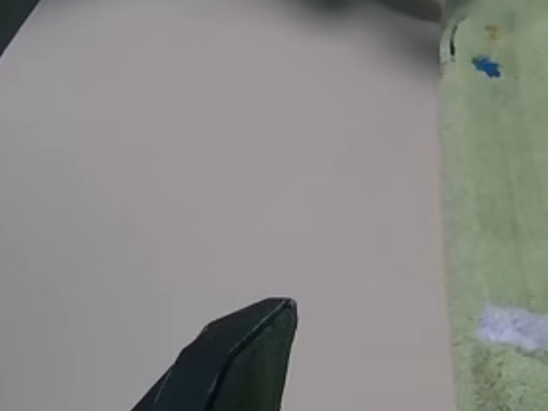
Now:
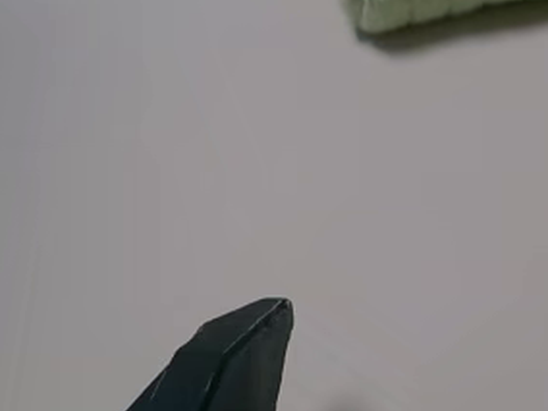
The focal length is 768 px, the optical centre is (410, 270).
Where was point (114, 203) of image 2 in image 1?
out of view
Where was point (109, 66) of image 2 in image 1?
out of view
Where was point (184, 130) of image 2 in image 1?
out of view
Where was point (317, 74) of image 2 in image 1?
out of view
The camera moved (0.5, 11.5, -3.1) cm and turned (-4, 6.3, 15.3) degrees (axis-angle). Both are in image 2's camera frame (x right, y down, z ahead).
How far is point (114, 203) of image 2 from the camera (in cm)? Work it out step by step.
In image 1: out of view, so can't triangulate
Depth ≈ 16.9 cm
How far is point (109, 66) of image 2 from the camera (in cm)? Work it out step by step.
In image 1: out of view, so can't triangulate
Depth ≈ 20.3 cm
